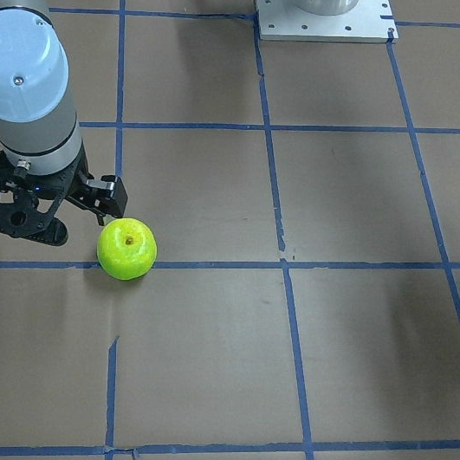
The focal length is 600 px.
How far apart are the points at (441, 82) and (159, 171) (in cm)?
52.2
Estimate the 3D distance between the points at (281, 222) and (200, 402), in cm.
28.7
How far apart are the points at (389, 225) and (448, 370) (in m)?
0.215
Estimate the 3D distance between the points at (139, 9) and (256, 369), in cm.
65.9
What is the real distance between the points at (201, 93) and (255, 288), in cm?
34.3
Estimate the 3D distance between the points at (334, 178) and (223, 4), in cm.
39.0
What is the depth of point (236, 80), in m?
1.030
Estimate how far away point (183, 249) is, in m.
0.870
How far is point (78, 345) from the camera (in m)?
0.797
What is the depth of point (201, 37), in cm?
107.4
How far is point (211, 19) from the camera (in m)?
1.093
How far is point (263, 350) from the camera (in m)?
0.803
